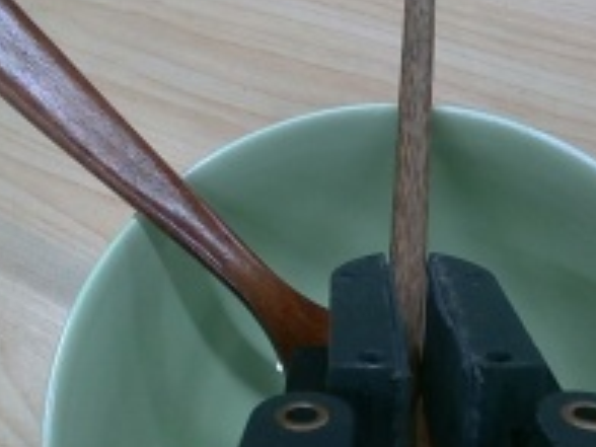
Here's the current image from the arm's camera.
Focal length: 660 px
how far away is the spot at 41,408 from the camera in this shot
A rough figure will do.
192 millimetres
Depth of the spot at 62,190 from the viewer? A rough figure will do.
236 millimetres
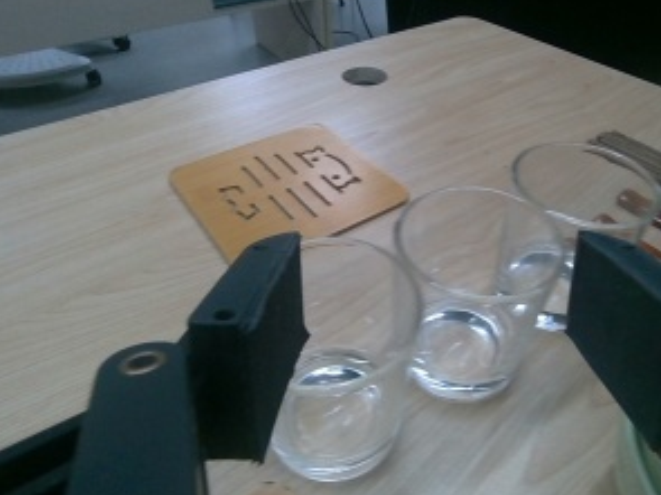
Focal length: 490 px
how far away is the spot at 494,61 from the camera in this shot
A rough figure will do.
544 millimetres
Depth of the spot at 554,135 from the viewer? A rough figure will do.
419 millimetres
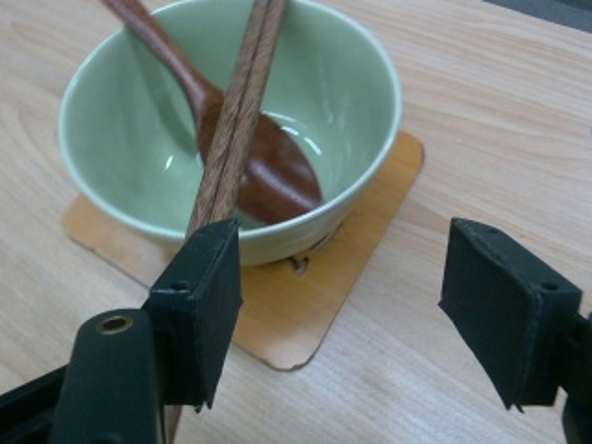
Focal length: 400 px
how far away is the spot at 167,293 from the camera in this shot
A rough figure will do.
68 millimetres
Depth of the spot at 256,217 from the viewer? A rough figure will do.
172 millimetres
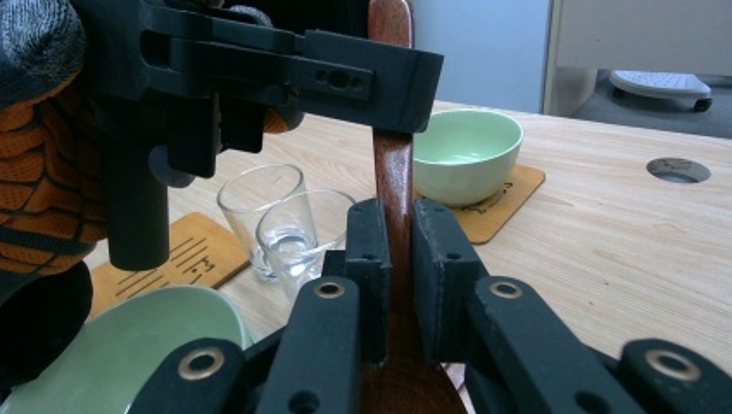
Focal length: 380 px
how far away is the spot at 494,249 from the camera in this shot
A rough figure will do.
324 millimetres
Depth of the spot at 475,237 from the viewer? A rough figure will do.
335 millimetres
